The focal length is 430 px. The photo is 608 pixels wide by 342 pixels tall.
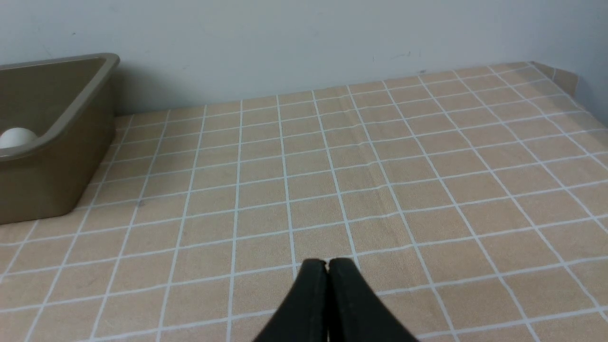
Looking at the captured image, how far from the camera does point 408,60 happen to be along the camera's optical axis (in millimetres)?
579

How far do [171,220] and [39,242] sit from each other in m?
0.118

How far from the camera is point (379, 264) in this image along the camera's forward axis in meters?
0.325

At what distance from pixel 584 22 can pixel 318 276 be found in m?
0.633

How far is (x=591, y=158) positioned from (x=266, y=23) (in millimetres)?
384

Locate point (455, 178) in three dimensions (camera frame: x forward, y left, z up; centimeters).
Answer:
(40.0, -13.2, 0.0)

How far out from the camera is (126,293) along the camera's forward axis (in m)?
0.328

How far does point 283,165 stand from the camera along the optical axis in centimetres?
44.7

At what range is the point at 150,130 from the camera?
53.7cm

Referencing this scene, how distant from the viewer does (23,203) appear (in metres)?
0.392

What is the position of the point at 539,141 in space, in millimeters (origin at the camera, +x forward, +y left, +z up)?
(435, -227, 38)

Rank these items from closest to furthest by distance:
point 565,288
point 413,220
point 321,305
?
point 321,305 < point 565,288 < point 413,220

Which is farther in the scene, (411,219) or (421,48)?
(421,48)

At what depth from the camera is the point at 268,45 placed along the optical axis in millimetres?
549

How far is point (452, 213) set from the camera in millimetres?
362

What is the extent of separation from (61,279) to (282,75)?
0.355 metres

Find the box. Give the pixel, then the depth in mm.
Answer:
(57, 137), 356 mm

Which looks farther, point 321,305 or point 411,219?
point 411,219
